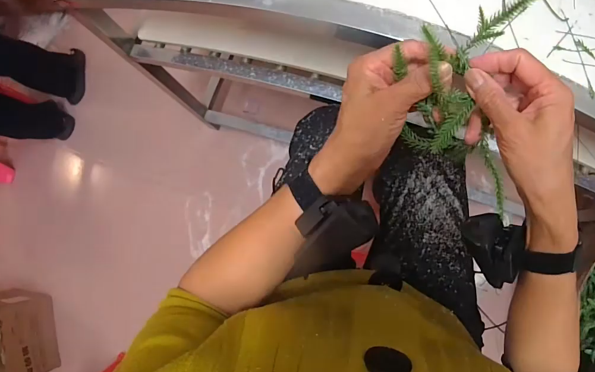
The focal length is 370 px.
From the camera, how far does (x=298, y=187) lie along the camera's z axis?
283mm

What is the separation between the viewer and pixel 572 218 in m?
0.198

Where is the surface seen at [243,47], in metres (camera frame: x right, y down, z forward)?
(-0.093, -0.225, 0.561)

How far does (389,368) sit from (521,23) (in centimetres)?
35.4

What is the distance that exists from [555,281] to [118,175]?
1219 millimetres

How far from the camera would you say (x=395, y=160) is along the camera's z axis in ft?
1.606

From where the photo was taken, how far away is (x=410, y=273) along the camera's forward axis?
1.447 feet

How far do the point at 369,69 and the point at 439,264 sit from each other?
0.284m

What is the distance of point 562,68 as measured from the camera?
28.6 cm

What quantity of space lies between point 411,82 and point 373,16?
11.4 cm

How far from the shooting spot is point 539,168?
7.59 inches

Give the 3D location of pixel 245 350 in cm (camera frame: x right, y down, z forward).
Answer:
(-3.8, 10.9, 22.7)

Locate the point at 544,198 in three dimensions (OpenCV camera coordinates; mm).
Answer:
(158, 6, 195)

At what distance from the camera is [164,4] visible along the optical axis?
365 millimetres

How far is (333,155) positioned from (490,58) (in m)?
0.135

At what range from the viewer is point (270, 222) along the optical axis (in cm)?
30.4

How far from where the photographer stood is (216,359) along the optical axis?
213 millimetres
